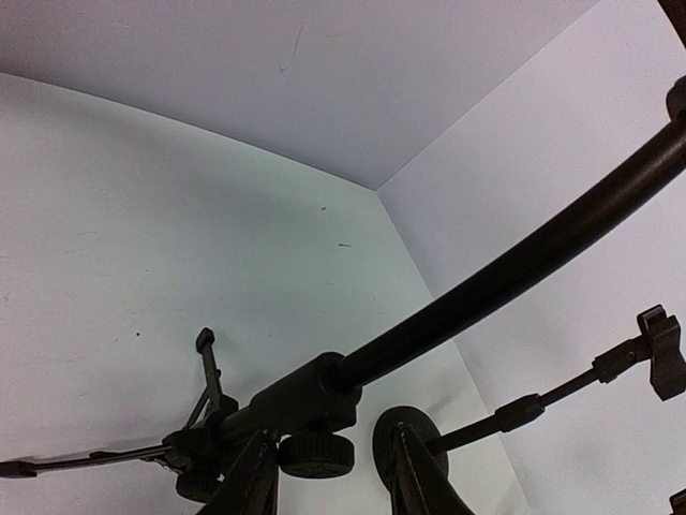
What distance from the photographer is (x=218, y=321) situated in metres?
0.285

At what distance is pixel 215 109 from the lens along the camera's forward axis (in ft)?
1.385

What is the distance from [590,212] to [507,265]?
0.022 meters

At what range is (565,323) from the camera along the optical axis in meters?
0.485

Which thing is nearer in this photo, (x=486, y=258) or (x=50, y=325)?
(x=50, y=325)

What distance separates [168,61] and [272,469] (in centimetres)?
40.4

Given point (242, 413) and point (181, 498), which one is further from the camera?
point (181, 498)

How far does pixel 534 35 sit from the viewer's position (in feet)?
1.594

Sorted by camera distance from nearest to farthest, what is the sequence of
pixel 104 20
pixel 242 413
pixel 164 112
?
1. pixel 242 413
2. pixel 104 20
3. pixel 164 112

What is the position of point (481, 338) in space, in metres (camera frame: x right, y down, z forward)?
(0.243, 0.134, 0.572)

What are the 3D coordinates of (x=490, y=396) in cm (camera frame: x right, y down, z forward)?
(25.7, 23.0, 54.8)

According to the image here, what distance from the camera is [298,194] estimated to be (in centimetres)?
49.4

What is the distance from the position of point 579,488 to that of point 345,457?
1.952ft

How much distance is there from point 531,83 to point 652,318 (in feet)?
1.602

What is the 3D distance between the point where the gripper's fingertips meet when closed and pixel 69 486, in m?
0.168

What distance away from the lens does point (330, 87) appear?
1.519 ft

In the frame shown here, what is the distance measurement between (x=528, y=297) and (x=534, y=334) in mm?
59

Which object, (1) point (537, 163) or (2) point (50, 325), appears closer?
(2) point (50, 325)

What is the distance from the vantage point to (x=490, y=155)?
0.584 metres

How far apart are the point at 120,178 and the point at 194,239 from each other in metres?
0.091

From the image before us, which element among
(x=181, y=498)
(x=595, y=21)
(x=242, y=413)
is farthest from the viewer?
(x=595, y=21)

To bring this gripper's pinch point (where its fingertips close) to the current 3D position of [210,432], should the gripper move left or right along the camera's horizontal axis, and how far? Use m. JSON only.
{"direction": "left", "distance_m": 0.049}

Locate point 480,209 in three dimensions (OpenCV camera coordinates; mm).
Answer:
(247, -82, 592)

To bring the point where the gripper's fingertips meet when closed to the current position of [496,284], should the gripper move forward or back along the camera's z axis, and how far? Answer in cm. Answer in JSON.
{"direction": "back", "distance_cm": 1.8}

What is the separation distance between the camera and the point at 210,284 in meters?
0.302

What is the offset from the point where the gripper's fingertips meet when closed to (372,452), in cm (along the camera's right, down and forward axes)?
(3.5, 13.0, 21.9)

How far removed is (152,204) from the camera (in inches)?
11.92
